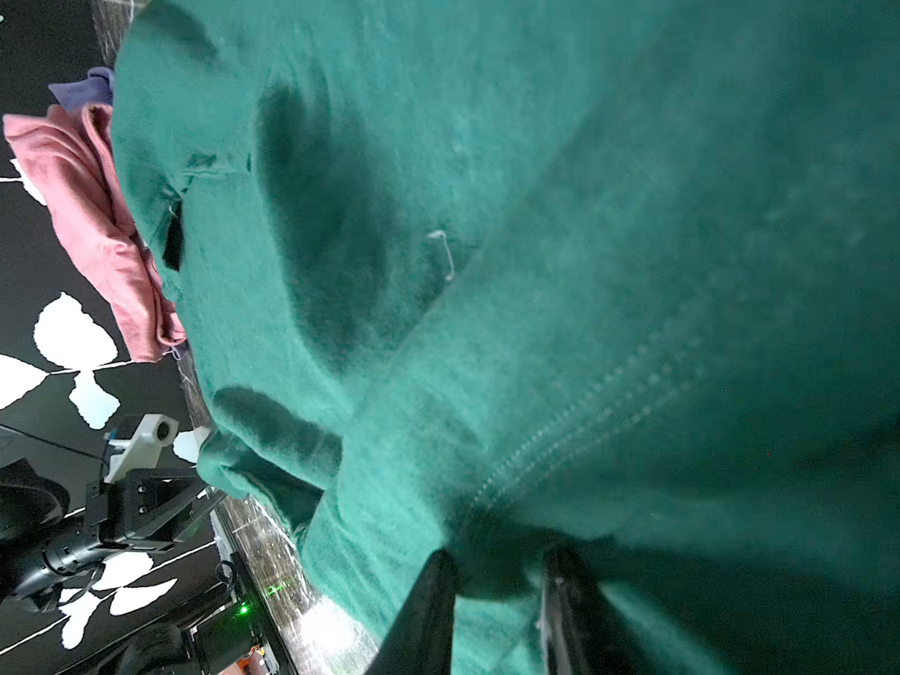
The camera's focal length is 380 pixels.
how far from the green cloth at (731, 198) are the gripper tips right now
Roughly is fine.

Around 9 centimeters

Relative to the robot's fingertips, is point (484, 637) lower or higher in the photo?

Lower

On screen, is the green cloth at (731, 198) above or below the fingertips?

Above

